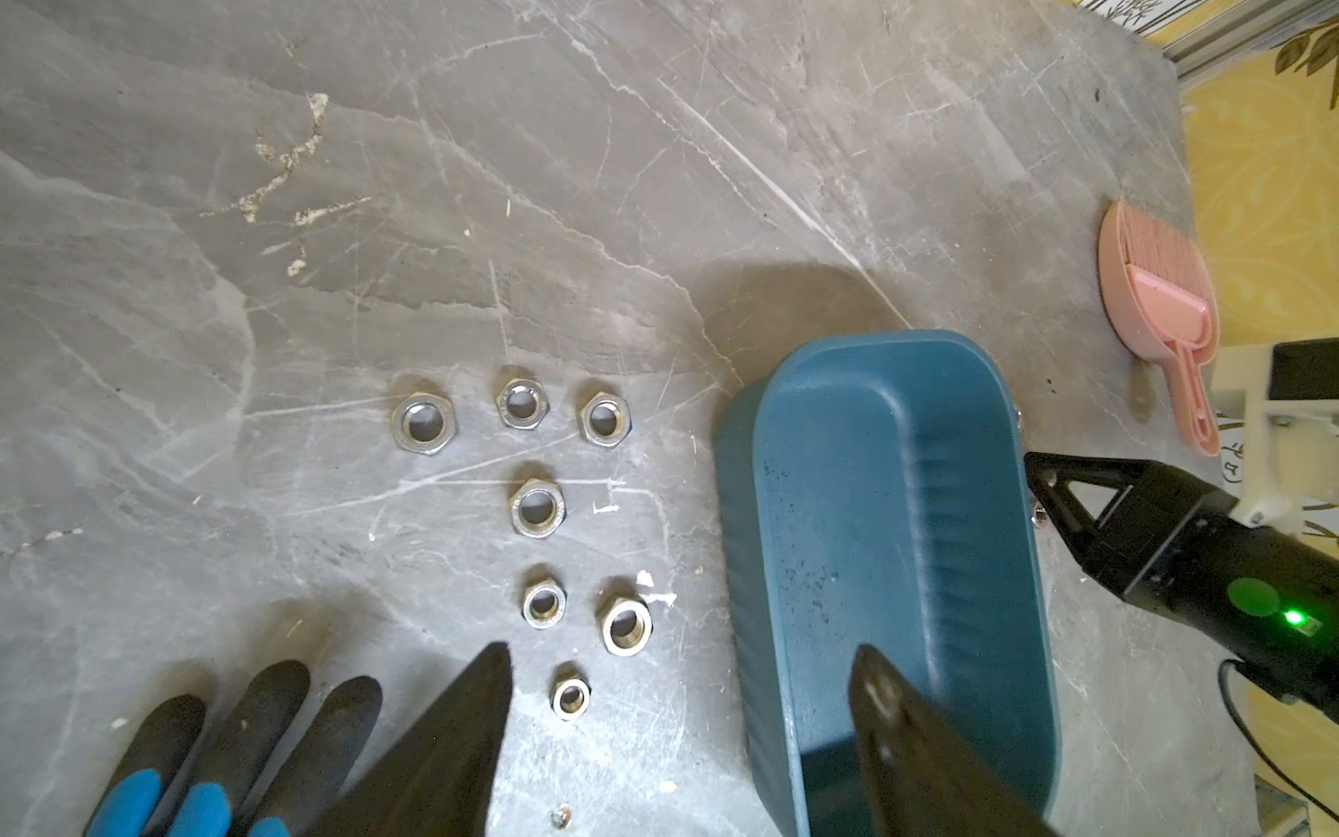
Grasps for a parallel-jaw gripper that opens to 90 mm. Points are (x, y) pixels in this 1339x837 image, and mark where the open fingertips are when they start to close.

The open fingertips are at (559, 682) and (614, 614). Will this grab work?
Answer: No

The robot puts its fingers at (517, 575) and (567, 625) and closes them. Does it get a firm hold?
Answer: Yes

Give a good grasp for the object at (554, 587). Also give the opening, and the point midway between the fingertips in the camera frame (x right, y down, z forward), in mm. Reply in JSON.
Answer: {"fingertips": [[497, 625], [587, 575]], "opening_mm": 44, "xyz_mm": [-59, 84, 216]}

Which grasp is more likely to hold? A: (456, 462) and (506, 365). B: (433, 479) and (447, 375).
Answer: B

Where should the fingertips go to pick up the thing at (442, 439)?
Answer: [[398, 476], [453, 376]]

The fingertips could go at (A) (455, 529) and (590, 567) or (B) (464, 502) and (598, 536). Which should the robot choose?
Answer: B

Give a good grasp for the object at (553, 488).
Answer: [[497, 546], [574, 467]]

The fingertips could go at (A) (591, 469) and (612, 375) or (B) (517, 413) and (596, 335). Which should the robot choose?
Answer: A

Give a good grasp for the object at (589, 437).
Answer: [[591, 372], [615, 471]]

